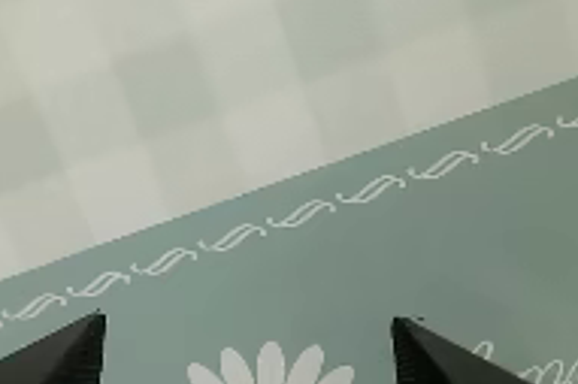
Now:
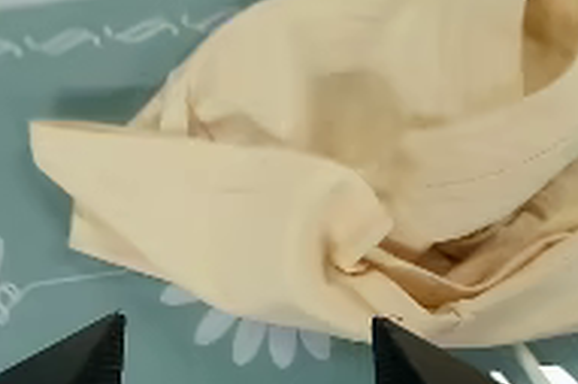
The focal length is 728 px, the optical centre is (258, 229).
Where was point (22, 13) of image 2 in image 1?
out of view
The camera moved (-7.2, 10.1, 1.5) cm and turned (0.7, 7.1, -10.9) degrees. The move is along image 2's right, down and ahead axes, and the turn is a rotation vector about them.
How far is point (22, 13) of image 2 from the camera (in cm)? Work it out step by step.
Same point in image 1: out of view, so can't triangulate
Depth ≈ 32.6 cm
